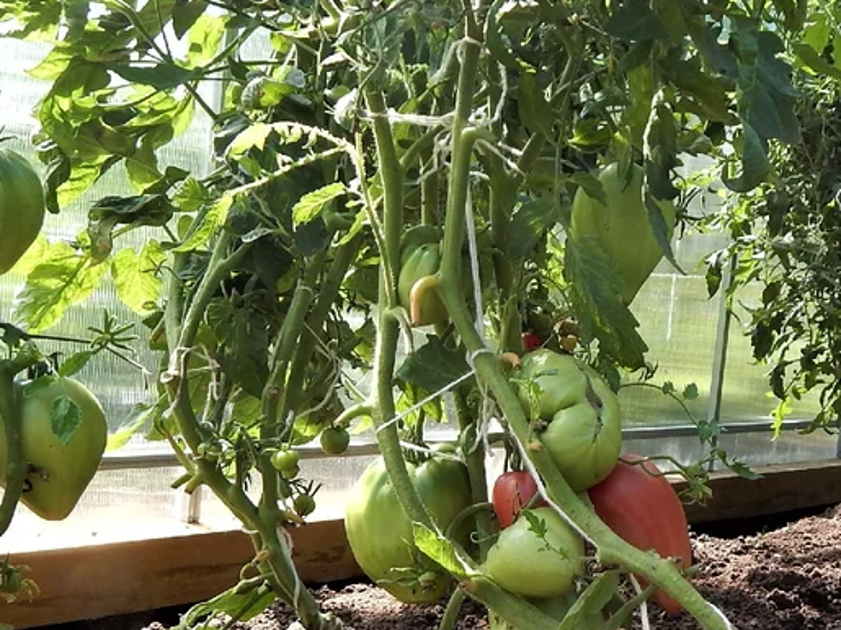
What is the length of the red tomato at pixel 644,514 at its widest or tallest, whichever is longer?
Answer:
about 0.092 m
